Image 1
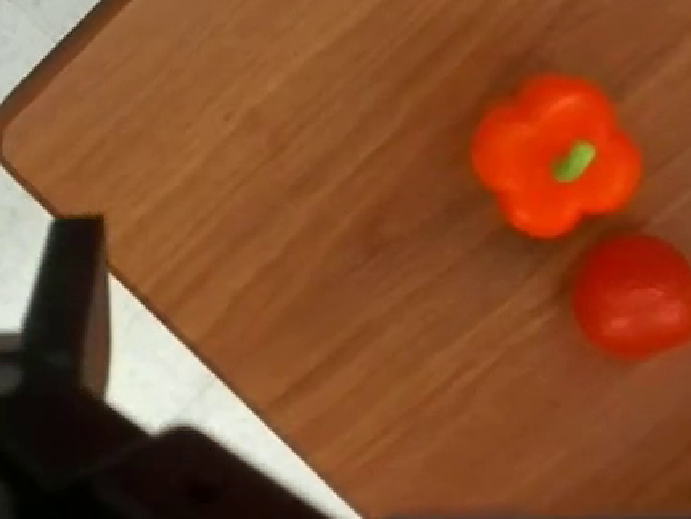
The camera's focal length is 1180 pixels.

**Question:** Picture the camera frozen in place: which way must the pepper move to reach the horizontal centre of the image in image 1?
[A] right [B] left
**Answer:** [B]

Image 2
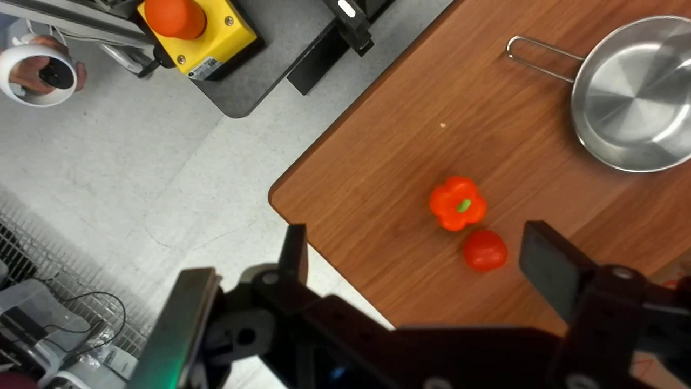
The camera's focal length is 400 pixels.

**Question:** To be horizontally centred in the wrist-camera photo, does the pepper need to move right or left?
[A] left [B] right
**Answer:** [A]

